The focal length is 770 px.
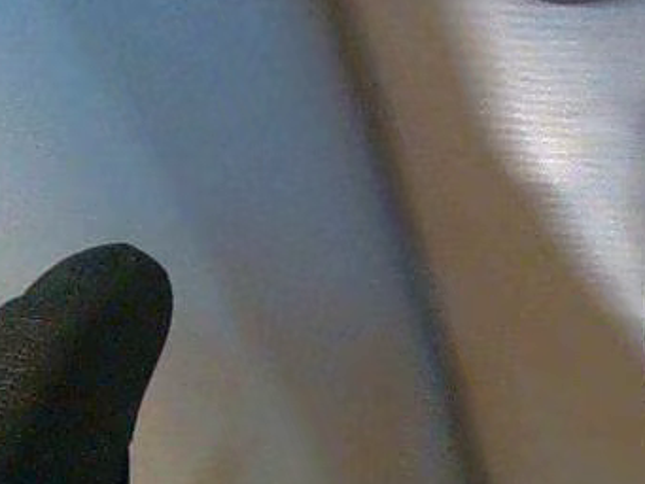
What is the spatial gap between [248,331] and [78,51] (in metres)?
0.102

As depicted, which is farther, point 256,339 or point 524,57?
point 256,339

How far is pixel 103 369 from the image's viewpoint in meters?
0.081

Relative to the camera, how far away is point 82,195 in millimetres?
201

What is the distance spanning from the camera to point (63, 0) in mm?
187

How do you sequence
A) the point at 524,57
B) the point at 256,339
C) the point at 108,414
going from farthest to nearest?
the point at 256,339, the point at 524,57, the point at 108,414

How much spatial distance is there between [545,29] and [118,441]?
0.085 metres

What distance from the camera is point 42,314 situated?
7.9 centimetres

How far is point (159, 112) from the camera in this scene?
0.695 ft

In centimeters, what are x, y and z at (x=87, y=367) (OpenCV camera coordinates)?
(-2.3, 1.3, 7.7)

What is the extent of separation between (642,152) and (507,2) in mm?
32

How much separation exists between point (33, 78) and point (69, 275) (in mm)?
115

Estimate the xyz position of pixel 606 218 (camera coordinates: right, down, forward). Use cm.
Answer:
(4.6, -0.4, 12.6)

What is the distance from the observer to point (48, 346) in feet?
0.242

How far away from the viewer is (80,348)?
0.248ft

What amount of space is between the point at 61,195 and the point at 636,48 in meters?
0.141

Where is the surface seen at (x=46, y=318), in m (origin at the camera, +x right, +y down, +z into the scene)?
(-0.028, 0.008, 0.078)

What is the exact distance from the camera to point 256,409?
25.8cm

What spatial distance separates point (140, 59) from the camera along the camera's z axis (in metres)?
0.204

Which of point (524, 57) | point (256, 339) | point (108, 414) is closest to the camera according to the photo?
point (108, 414)
